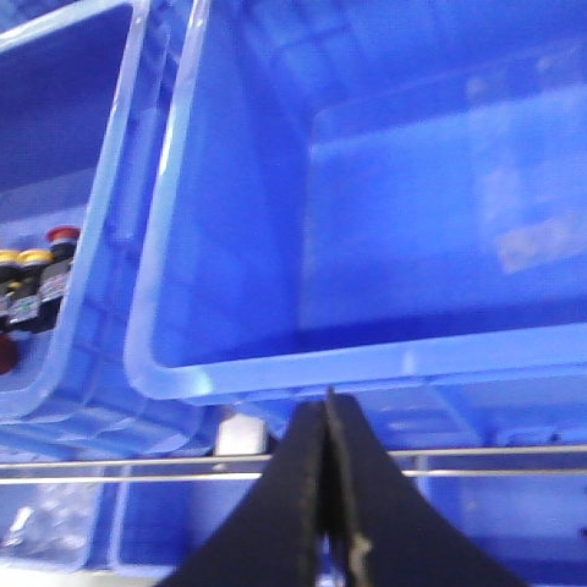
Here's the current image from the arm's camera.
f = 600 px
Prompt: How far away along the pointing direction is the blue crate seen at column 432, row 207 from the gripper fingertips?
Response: Roughly 35.5 cm ahead of the tips.

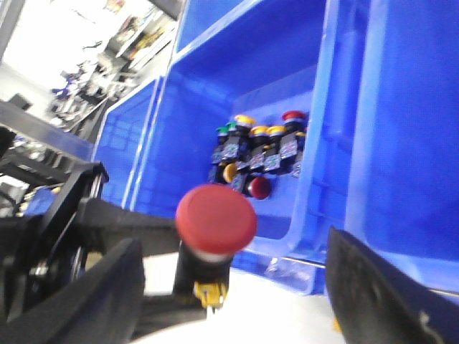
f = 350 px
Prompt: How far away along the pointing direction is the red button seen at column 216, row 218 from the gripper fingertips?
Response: Roughly 4.5 cm ahead of the tips.

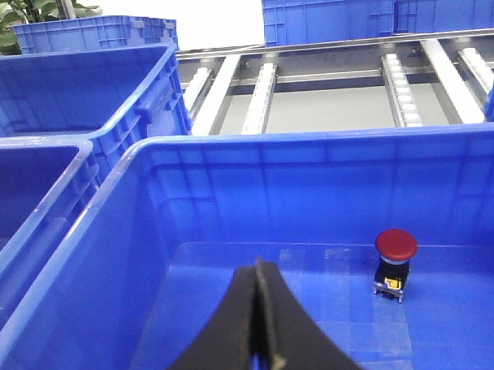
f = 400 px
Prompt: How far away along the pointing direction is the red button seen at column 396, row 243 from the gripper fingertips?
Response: Roughly 25.6 cm ahead of the tips.

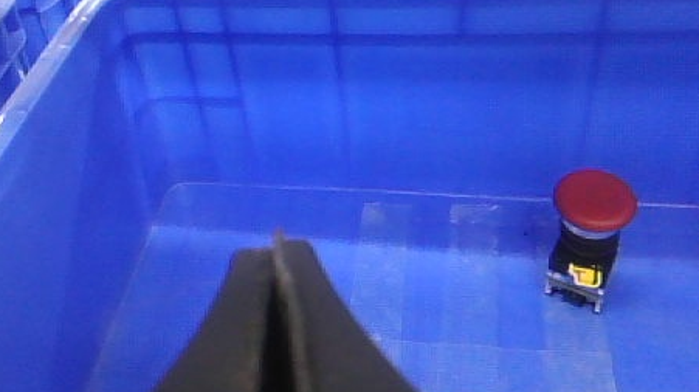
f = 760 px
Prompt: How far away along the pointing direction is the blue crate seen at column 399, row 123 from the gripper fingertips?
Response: Roughly 33.5 cm ahead of the tips.

